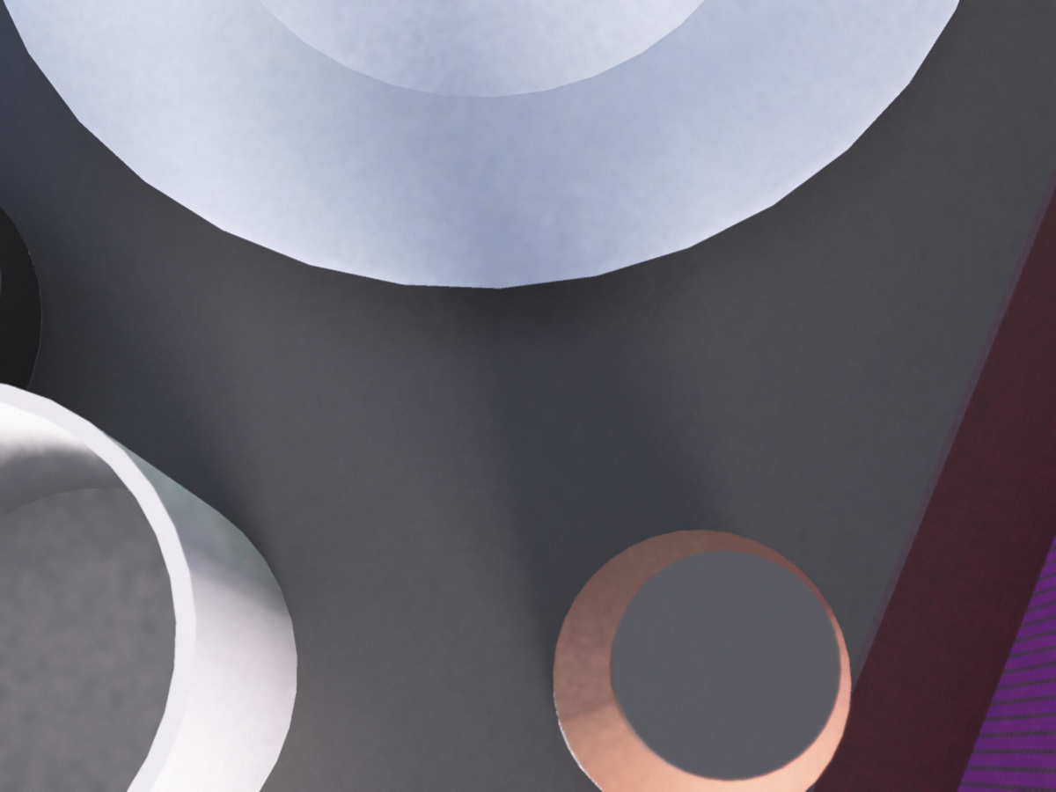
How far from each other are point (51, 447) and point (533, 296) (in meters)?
0.11

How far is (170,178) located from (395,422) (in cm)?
7.1

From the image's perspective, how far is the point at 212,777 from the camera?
0.892ft

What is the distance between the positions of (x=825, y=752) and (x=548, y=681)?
10.2 cm

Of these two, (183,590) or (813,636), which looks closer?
(813,636)

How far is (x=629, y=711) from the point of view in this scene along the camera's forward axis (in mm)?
204

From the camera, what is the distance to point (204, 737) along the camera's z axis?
254 millimetres

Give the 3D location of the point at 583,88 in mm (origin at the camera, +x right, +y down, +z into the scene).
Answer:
(12, -69, 352)

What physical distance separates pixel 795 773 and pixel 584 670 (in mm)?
34

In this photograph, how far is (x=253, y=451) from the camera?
0.34m

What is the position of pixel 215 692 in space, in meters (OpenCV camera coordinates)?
(-0.051, 0.048, 0.254)

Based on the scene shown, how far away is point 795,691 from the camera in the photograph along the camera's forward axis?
0.20m

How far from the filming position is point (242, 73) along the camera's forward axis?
349 mm

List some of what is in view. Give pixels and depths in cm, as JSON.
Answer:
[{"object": "bottle", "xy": [701, 670], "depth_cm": 20.5}]

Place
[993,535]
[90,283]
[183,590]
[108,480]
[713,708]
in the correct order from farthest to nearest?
1. [993,535]
2. [90,283]
3. [108,480]
4. [183,590]
5. [713,708]

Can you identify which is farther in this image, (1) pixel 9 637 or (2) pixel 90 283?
(2) pixel 90 283

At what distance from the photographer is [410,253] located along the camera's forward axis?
0.33m

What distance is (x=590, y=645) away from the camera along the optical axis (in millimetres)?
231
